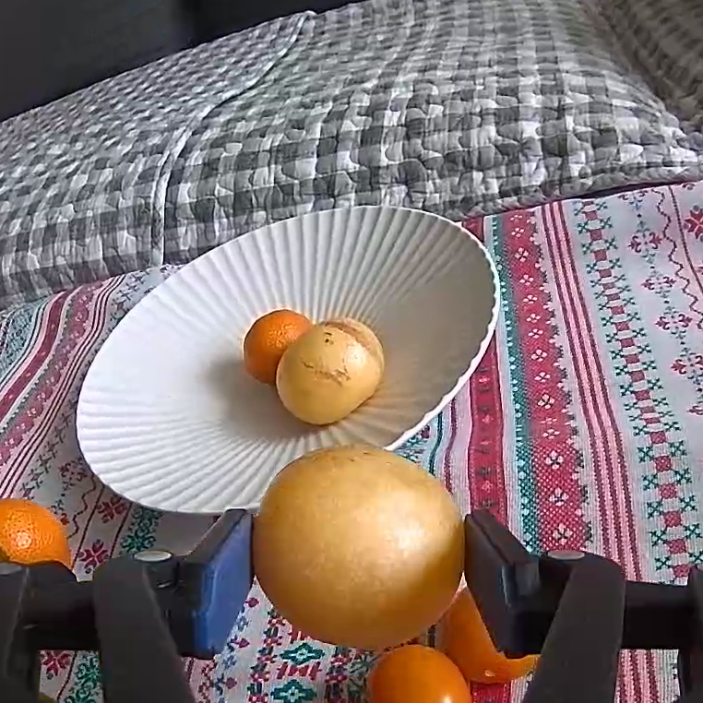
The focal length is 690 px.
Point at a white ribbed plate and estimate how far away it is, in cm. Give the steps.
Location: (176, 428)
Edge pixels: (80, 445), (491, 266)
Size in the image = √((491 - 80)² + (445 - 266)²) = 448 px
Real size ≈ 20.7 cm
Distance from the camera = focal length × real size / size in the image = 690 × 20.7 / 448 = 31.9 cm
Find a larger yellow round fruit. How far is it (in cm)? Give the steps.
Location: (355, 540)
Edge pixels: (357, 446), (357, 646)
Size in the image = 646 - 446 = 200 px
Real size ≈ 3.9 cm
Distance from the camera = focal length × real size / size in the image = 690 × 3.9 / 200 = 13.5 cm
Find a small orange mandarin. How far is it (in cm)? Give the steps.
Location: (273, 332)
Edge pixels: (250, 374), (291, 309)
Size in the image = √((291 - 250)² + (374 - 309)²) = 77 px
Real size ≈ 3.7 cm
Distance from the camera = focal length × real size / size in the image = 690 × 3.7 / 77 = 33.2 cm
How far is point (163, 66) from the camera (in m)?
0.815
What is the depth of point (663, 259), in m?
0.330
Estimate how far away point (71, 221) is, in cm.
49.4
